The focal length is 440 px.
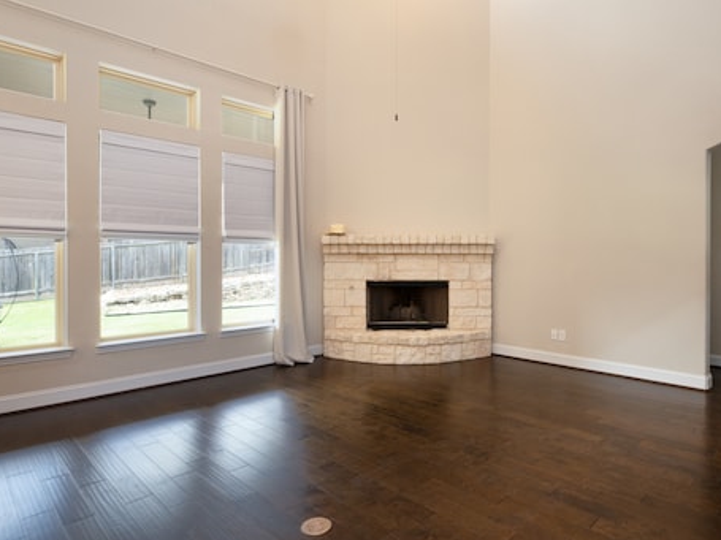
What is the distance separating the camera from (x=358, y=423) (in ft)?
11.0

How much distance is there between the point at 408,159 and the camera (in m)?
5.67

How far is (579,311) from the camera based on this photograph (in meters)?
4.68

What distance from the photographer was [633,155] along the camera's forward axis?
4.21 m

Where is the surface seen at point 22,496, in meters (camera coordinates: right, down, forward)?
(-1.73, 1.17, 2.55)

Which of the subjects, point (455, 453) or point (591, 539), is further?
point (455, 453)

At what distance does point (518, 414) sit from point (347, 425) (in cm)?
135

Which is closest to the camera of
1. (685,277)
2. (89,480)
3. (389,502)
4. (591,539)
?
(591,539)

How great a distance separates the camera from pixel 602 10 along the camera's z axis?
440cm

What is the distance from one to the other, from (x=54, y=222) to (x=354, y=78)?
12.1ft

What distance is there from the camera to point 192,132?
15.6 ft

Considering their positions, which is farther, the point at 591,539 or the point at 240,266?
the point at 240,266

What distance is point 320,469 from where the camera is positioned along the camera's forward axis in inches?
104

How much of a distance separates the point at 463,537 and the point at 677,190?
12.6 ft

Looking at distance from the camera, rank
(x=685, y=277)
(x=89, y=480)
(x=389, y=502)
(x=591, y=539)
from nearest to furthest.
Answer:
1. (x=591, y=539)
2. (x=389, y=502)
3. (x=89, y=480)
4. (x=685, y=277)

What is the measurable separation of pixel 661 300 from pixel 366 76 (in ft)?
14.4

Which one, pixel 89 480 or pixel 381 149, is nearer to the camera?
pixel 89 480

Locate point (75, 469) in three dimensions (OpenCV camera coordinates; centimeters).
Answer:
(-165, 117, 284)

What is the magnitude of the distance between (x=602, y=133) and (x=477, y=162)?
5.09 feet

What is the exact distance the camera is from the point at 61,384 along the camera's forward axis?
4071 mm

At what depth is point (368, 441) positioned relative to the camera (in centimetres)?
303

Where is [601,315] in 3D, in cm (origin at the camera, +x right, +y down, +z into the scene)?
(262, 50, 449)

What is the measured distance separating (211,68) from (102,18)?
3.21 feet
